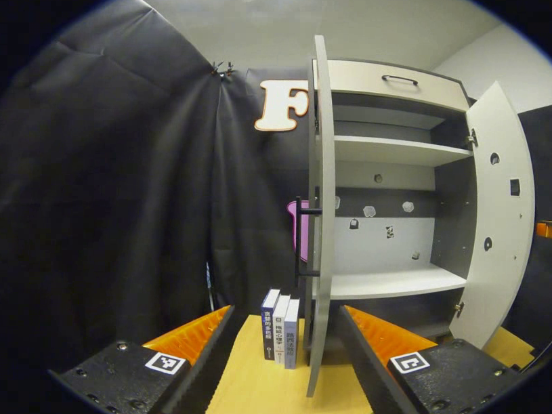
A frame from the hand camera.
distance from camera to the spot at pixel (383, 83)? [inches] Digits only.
18.0
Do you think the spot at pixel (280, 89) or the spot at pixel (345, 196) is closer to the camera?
spot at pixel (345, 196)
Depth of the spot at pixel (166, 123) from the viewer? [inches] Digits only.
22.8
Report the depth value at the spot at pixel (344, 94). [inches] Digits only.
19.7
